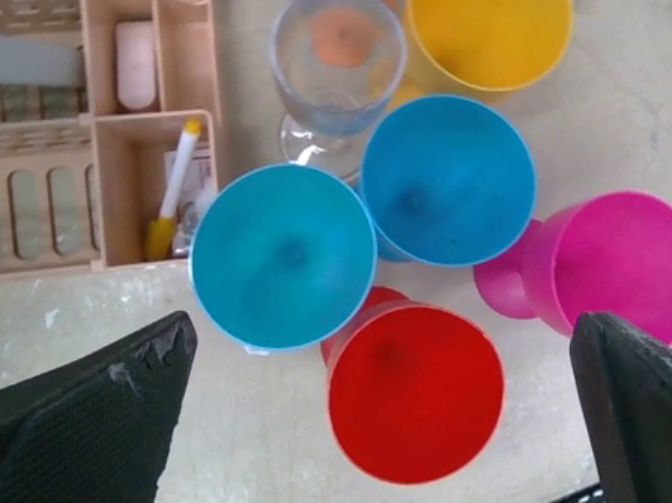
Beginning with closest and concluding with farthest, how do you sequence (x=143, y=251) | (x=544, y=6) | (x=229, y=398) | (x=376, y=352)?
(x=544, y=6)
(x=376, y=352)
(x=143, y=251)
(x=229, y=398)

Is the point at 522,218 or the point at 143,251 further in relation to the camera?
the point at 143,251

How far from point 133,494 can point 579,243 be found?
12.08 inches

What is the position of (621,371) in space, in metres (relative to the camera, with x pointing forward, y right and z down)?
(0.121, 0.056, 0.024)

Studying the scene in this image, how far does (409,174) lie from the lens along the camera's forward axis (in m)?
0.378

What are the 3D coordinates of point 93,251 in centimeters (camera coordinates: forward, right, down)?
(45.5, -15.8, -0.1)

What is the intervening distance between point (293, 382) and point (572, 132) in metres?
0.274

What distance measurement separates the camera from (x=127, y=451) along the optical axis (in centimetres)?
12.4

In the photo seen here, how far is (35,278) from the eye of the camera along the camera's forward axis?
45.5 centimetres

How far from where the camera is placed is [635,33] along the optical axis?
470 millimetres

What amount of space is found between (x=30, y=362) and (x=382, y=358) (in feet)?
0.789

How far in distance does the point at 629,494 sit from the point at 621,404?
0.017m

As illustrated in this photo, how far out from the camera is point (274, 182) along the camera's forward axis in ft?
1.034

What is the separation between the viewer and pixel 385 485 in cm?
46.5

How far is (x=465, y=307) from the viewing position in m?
0.465

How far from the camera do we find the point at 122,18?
422 millimetres

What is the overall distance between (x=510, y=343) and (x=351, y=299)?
0.198 metres

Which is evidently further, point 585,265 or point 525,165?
point 585,265

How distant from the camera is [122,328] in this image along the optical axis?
0.459m

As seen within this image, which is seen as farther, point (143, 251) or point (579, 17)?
point (579, 17)

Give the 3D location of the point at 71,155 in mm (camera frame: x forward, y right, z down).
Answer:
(451, -172, -64)

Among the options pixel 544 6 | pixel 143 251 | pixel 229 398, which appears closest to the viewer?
pixel 544 6

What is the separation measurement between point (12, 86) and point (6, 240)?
102 millimetres
